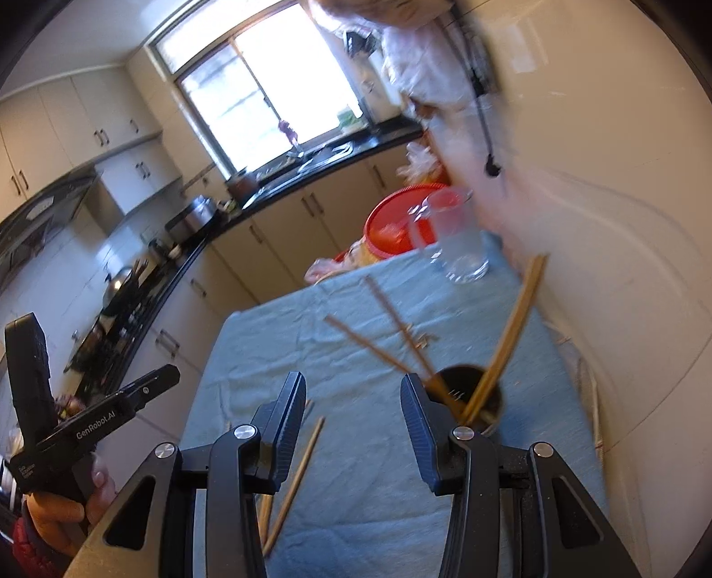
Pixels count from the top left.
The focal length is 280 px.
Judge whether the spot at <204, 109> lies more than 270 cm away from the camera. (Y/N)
N
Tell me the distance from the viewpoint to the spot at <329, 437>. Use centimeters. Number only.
35
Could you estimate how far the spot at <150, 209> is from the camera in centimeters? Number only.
170
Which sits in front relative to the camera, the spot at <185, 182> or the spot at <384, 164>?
spot at <384, 164>
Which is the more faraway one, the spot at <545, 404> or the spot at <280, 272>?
spot at <280, 272>
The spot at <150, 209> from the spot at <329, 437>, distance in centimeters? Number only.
226
